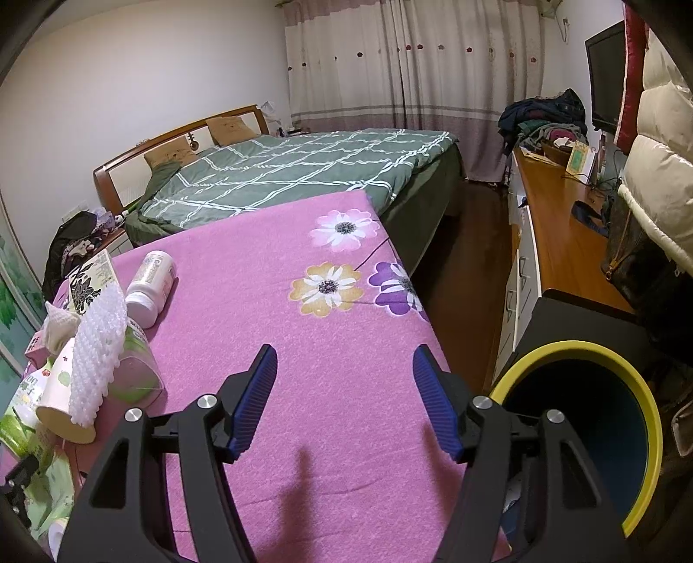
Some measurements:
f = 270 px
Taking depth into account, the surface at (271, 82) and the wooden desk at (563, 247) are 132.8 in apart.
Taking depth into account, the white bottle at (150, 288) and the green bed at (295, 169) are 47.0 in apart.
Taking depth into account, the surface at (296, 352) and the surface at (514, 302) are 30.5 in apart.
